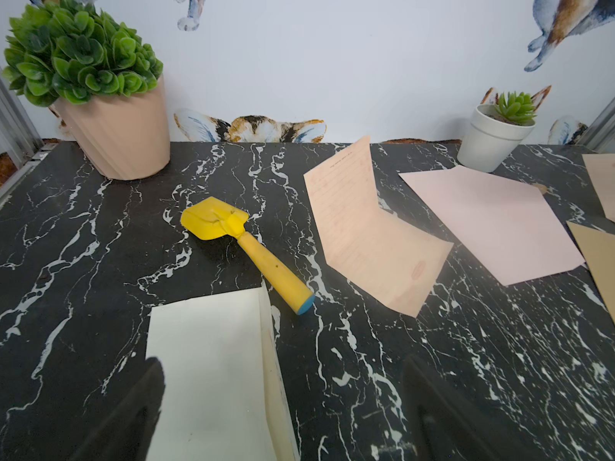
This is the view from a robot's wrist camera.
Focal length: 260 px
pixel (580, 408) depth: 0.24m.
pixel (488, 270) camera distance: 0.34m.
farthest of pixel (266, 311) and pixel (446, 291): Pixel (446, 291).
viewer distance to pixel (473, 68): 0.50m.
